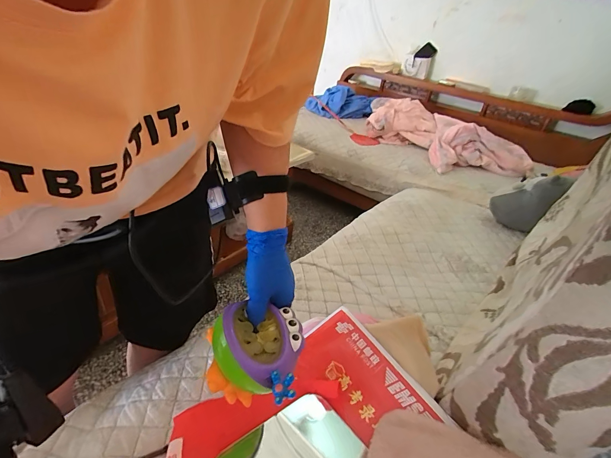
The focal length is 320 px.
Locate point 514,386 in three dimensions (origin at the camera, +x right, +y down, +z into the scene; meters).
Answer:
(0.234, 0.175, 0.360)

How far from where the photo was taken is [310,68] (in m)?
0.315

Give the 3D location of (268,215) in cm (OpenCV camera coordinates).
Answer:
(-4.5, -1.6, 39.7)

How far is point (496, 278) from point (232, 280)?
88.6cm

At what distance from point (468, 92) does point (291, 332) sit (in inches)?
74.49

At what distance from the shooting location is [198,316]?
667mm

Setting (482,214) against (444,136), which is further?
(444,136)

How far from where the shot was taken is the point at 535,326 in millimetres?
350

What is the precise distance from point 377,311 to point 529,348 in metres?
0.352

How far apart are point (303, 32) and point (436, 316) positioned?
62.7 centimetres

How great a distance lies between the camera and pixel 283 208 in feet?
1.348

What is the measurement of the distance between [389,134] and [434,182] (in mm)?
442

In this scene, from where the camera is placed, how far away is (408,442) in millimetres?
399

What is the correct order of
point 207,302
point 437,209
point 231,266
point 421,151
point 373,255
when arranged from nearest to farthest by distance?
point 207,302 → point 373,255 → point 437,209 → point 231,266 → point 421,151

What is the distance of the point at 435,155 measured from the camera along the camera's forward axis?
139.2cm

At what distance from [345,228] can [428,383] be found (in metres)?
0.572

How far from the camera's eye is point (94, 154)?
0.184 meters

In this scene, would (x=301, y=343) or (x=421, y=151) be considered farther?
(x=421, y=151)

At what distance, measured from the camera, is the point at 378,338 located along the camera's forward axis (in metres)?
0.507

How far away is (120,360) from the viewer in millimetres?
943

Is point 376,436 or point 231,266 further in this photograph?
point 231,266

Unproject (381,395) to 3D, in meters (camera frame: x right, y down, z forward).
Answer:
(0.111, 0.243, 0.471)

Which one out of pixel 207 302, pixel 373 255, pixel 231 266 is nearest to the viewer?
pixel 207 302
